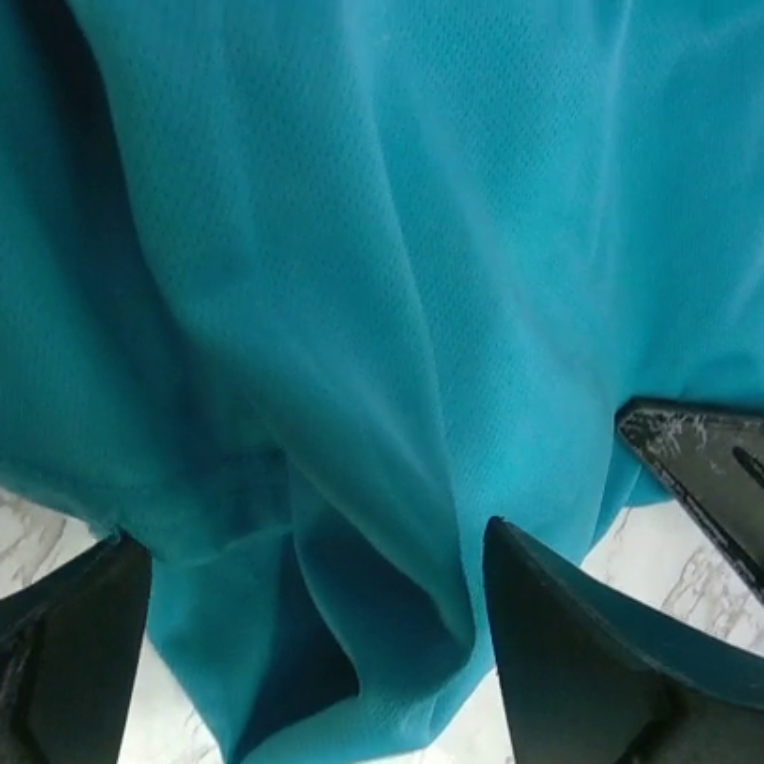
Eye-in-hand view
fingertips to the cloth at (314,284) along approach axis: 0.7 inches
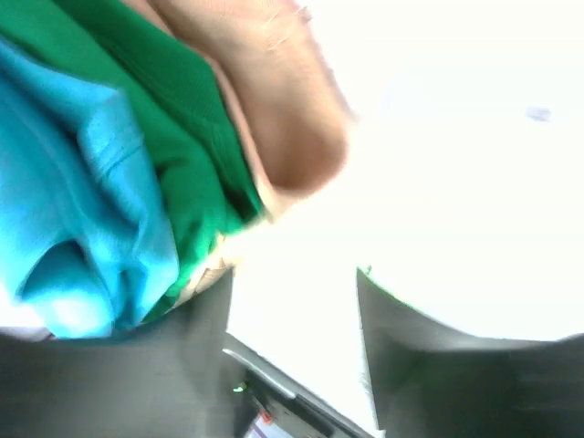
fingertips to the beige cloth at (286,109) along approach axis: 1.5 inches
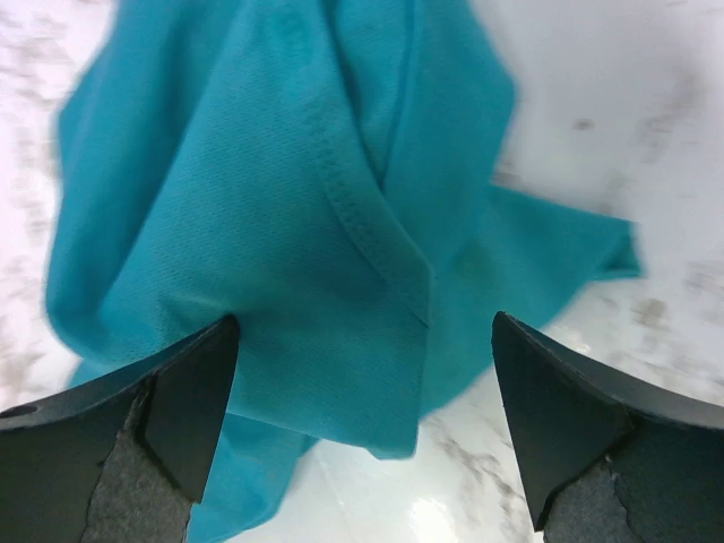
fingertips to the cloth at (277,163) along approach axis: 0.7 inches
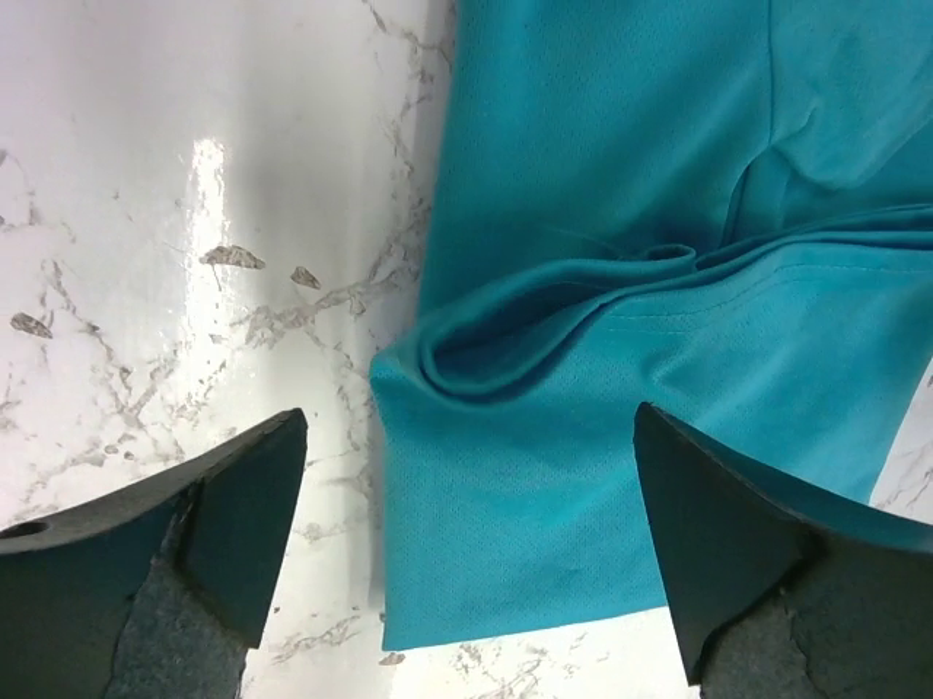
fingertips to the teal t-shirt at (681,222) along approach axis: 2.5 inches
